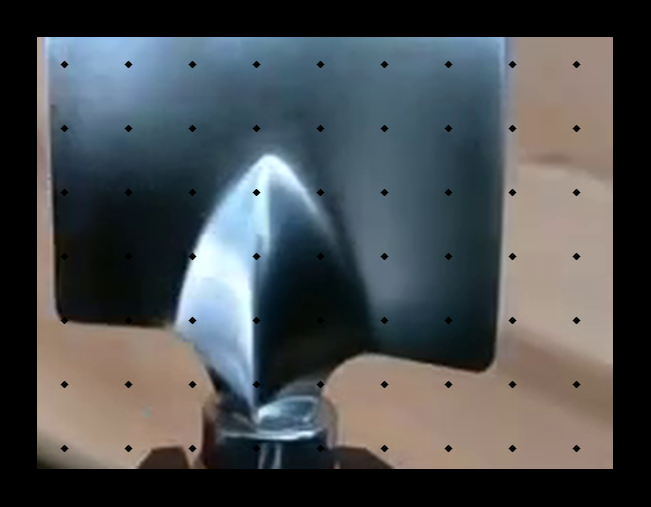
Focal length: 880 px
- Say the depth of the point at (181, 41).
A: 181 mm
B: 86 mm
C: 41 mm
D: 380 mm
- B
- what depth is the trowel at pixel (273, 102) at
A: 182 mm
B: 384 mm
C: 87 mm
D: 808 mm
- C
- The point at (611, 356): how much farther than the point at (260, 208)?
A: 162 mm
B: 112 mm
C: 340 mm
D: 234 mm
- B
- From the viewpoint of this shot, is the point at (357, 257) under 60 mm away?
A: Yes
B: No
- B
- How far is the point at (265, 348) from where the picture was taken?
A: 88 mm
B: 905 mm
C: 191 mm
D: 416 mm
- A
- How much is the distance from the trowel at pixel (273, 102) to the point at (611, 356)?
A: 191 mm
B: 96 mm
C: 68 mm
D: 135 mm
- D
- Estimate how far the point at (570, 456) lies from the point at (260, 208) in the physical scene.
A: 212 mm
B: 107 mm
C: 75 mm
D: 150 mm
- D
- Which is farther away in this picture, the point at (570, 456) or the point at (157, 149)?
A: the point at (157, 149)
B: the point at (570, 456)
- B
